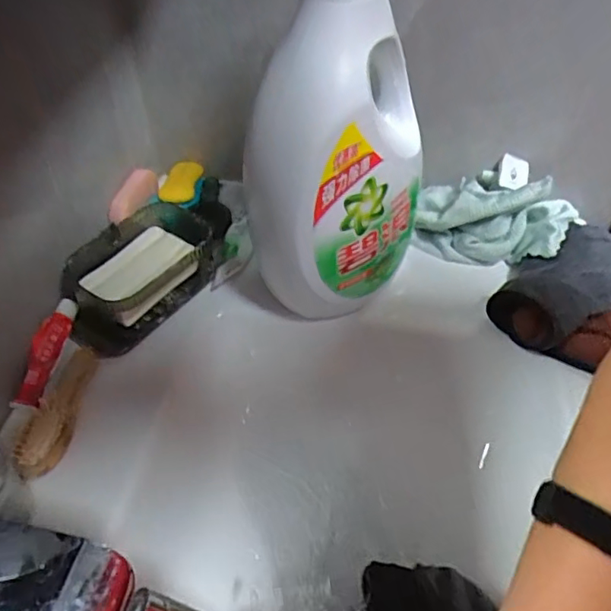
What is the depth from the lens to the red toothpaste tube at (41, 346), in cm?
50.9
